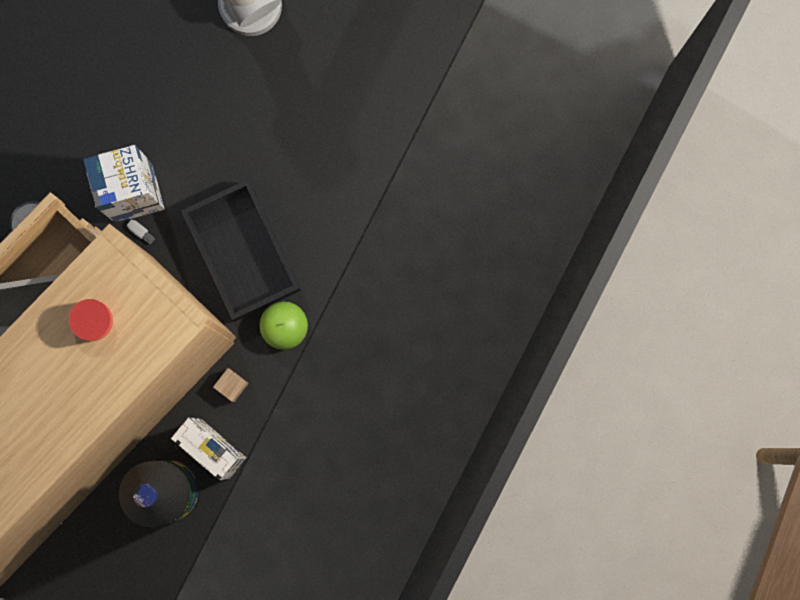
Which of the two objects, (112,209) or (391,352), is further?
(391,352)

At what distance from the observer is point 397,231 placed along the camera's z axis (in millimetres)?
3775

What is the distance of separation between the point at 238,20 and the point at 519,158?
885 mm

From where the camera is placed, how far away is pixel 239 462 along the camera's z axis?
118.90 inches

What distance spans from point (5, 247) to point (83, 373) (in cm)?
18.9

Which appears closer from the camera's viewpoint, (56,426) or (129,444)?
(56,426)

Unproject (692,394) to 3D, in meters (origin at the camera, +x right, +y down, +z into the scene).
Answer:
(0.514, 0.166, 3.755)

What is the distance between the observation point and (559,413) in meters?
3.753

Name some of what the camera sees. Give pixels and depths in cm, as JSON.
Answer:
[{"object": "cylinder", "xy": [91, 320], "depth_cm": 263.1}, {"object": "cube", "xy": [231, 385], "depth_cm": 307.2}]

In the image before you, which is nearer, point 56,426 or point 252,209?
point 56,426

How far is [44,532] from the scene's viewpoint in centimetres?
300.3

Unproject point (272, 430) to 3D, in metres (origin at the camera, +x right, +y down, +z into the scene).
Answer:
(-0.224, 0.229, 3.751)

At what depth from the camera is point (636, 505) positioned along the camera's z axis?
12.278ft

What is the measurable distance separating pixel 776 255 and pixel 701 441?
0.354 meters

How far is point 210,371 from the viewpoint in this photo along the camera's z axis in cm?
310.8

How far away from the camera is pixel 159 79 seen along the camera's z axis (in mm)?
3137

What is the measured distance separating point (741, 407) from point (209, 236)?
1119 mm

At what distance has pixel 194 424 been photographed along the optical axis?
2.919 meters
